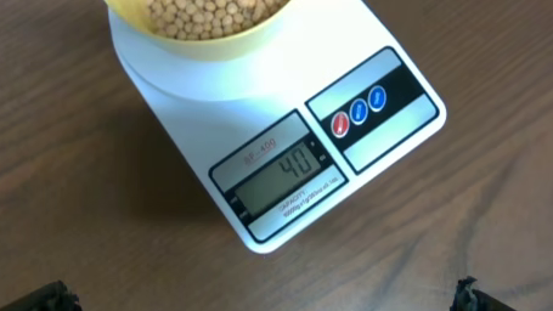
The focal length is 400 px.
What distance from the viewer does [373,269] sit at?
242 mm

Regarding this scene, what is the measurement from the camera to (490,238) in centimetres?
24.5

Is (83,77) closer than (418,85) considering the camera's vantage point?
No

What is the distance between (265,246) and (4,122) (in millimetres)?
204

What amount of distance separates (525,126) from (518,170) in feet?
0.100

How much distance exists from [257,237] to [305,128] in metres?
0.073

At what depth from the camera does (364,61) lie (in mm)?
253

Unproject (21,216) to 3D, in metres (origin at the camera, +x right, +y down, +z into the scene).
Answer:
(-0.170, 0.041, 0.255)

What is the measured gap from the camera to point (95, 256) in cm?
24.8

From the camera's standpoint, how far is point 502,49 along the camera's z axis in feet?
0.904

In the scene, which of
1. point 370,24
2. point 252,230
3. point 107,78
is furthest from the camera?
point 107,78

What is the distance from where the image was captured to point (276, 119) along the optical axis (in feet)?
0.801

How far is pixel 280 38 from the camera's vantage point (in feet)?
0.789

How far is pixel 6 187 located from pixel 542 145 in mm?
357

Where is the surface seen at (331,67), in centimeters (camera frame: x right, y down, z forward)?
(3.4, -5.5, 25.1)

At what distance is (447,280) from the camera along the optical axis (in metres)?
0.239

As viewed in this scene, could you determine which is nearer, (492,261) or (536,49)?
(492,261)

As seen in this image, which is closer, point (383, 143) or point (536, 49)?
point (383, 143)

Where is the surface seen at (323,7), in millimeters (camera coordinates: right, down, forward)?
(30, -94, 257)

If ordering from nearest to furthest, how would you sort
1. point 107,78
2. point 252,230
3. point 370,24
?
point 252,230
point 370,24
point 107,78

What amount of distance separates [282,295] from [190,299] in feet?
0.189

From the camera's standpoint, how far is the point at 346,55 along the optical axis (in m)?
0.253

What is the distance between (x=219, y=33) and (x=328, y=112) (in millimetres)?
80
